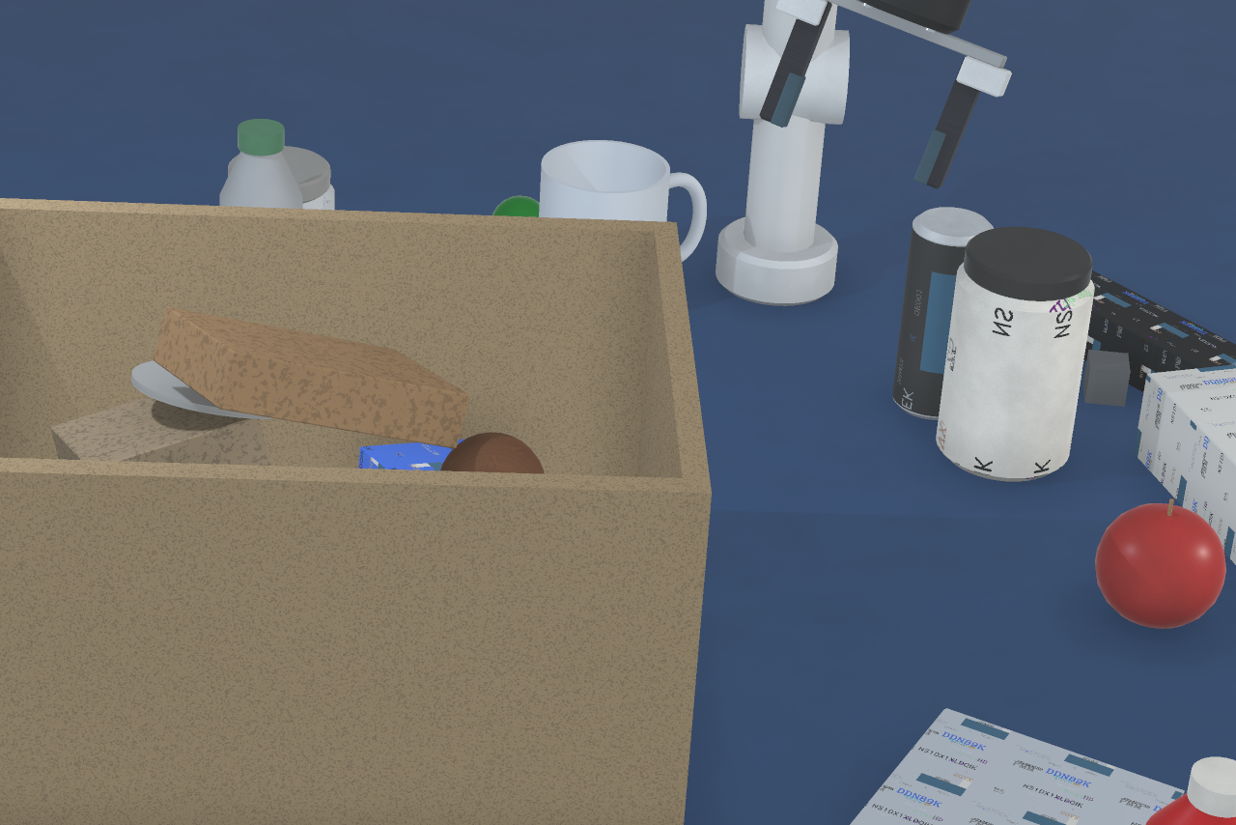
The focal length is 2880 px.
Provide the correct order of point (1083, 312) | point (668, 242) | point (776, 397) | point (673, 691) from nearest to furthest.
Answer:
point (673, 691) → point (668, 242) → point (1083, 312) → point (776, 397)

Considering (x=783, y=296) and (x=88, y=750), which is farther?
(x=783, y=296)

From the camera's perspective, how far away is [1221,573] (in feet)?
5.472

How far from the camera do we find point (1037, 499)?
1.816 metres

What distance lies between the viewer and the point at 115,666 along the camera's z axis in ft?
4.598

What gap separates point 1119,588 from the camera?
1666 millimetres

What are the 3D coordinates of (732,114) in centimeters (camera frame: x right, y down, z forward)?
(9.3, -24.1, 233.1)

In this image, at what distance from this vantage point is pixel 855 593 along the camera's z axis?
1707 mm

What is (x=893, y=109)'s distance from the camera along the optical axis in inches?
92.87

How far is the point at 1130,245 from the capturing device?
215.5 cm

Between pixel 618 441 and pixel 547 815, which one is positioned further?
pixel 618 441

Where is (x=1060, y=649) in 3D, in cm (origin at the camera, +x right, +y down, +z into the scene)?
(25.6, 13.7, 166.7)

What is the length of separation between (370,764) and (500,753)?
65 mm

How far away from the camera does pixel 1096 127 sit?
235.1 cm

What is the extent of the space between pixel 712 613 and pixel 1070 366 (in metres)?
0.297

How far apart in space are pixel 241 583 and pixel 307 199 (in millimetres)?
609

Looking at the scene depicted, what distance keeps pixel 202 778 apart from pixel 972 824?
393 mm

